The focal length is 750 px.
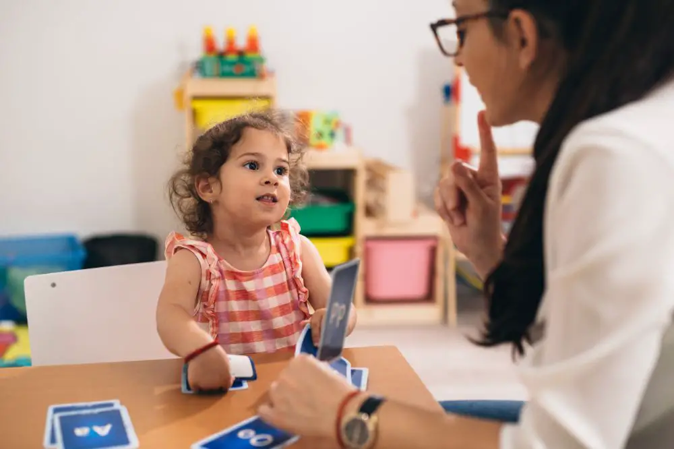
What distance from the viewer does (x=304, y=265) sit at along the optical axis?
149cm

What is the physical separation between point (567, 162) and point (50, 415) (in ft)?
2.41

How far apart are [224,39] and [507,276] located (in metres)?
2.94

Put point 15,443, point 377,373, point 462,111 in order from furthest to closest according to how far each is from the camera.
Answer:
point 462,111, point 377,373, point 15,443

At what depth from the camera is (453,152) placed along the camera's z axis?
354cm

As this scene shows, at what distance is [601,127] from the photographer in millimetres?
732

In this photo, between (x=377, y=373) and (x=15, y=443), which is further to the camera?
(x=377, y=373)

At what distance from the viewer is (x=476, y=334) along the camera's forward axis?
312 centimetres

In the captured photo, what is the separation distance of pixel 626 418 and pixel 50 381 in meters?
0.82

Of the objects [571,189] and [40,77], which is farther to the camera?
[40,77]

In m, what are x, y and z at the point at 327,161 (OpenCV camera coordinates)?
(-0.04, -0.27, 3.25)

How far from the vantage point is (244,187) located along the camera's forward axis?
1.41 metres

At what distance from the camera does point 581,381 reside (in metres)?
0.71

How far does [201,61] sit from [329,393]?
2666mm

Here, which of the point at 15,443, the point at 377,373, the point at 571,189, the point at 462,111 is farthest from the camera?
the point at 462,111

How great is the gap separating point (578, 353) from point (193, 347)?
637 mm

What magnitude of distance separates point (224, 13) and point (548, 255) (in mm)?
3068

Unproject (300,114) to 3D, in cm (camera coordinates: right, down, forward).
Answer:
(-17, -50, 339)

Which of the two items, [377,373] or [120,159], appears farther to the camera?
[120,159]

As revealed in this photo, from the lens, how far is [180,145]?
3.58 m

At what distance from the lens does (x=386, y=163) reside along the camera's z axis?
3.78 meters

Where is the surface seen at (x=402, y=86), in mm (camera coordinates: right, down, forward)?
(325, -688, 3752)

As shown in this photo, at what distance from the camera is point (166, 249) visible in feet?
4.60
